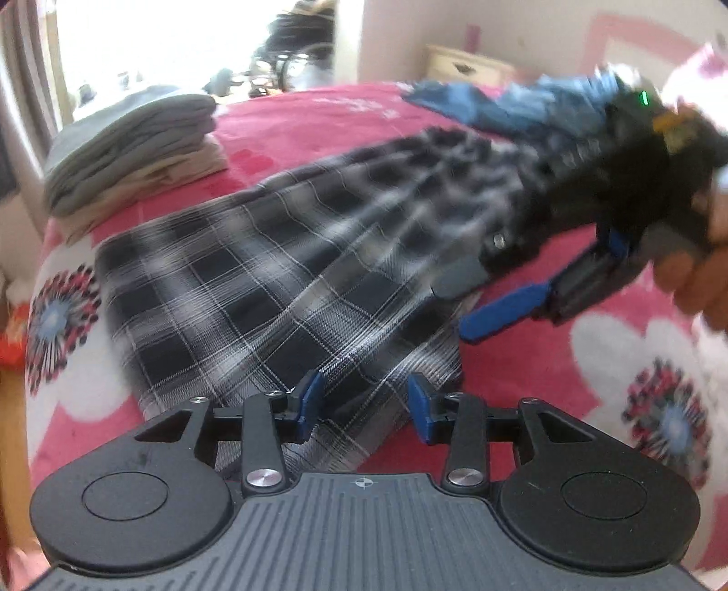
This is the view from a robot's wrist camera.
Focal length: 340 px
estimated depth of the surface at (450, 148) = 0.379 meters
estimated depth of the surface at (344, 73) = 1.678 meters
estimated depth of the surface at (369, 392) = 0.178 meters
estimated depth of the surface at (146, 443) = 0.066 meters
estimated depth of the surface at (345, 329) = 0.207 meters
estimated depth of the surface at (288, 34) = 1.585 meters
